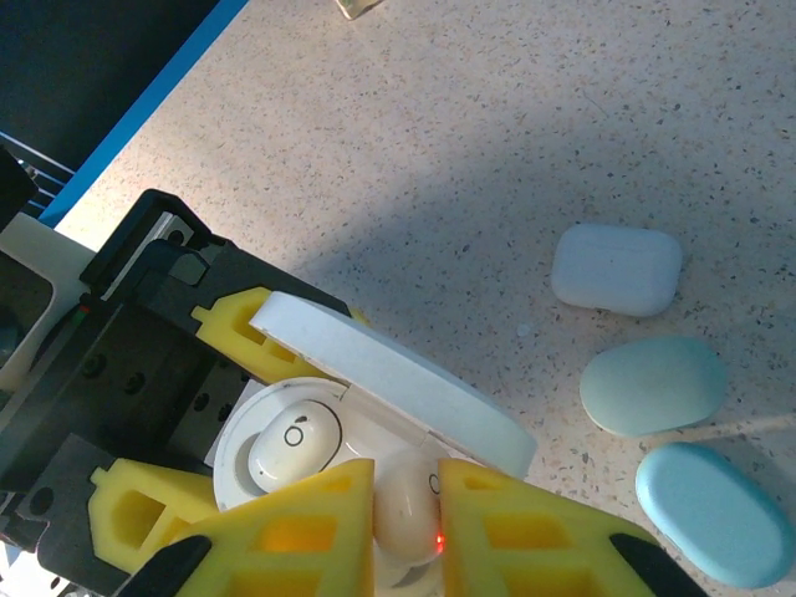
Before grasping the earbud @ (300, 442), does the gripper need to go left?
Yes
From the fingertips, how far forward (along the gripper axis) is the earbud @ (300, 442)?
0.4 inches
